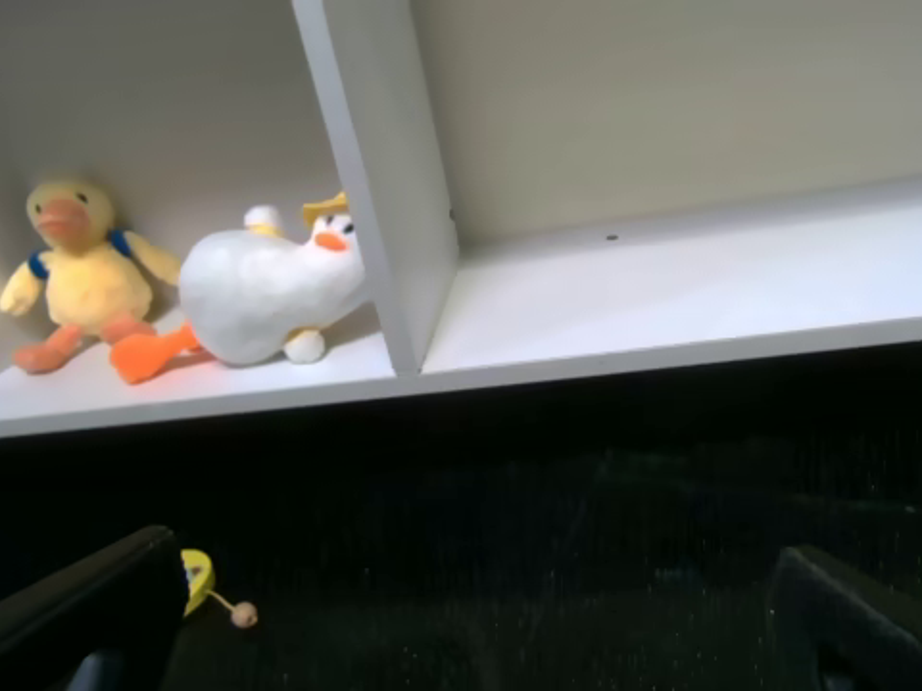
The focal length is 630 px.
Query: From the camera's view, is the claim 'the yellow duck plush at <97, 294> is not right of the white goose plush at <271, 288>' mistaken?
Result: No.
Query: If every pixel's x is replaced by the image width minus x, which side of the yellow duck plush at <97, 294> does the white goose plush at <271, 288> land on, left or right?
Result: Left.
